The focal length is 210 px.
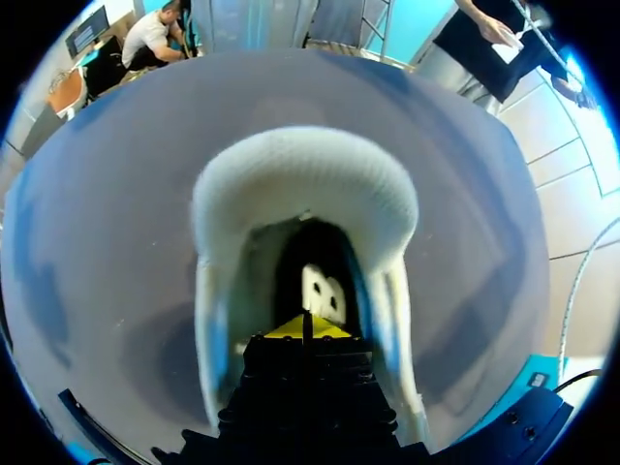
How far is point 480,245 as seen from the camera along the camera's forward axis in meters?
0.187

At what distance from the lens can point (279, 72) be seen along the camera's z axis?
17.6cm

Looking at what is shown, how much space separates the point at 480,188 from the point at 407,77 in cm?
20.6

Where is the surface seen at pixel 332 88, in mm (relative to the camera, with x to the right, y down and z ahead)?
(27, -165, 184)

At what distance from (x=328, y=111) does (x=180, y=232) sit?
0.562 ft

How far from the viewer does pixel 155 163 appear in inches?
5.27

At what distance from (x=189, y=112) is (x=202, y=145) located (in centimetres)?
5.1

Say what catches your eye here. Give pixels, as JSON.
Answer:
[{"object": "white shoe", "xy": [299, 178]}]

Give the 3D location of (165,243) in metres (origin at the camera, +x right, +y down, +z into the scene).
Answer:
(-0.107, 0.005, 0.126)

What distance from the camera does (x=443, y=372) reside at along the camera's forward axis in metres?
0.147

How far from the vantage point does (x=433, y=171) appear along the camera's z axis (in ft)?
0.618

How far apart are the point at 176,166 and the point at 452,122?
1.217 ft

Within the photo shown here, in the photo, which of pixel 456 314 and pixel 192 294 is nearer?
pixel 192 294

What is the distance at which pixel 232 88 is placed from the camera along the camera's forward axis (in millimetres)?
161

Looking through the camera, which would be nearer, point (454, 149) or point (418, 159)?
point (418, 159)

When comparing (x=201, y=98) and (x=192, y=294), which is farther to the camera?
(x=201, y=98)

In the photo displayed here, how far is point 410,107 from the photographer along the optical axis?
20.6 cm

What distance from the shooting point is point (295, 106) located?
16.9cm
